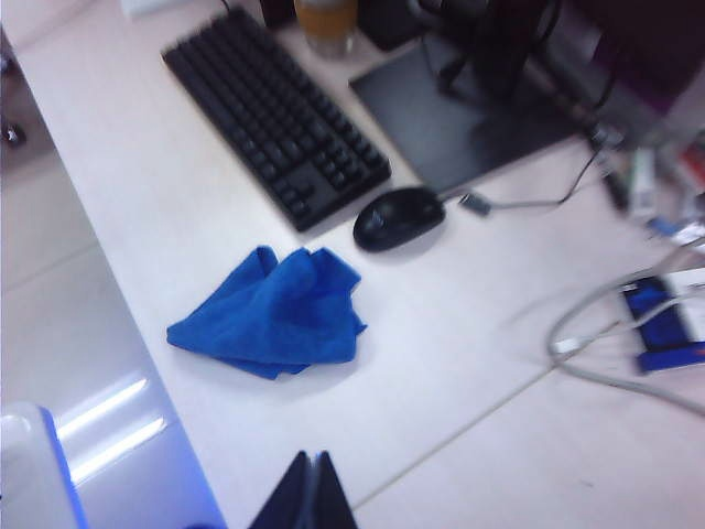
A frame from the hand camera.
Accounting for perspective, the smaller of the keyboard located at (275, 117) and the black mouse is the black mouse.
Sliding the black mouse over to the keyboard located at (275, 117) would move it in the image in this vertical direction: up.
In this photo, the way the keyboard located at (275, 117) must go, left or right, to reach the black mouse is right.
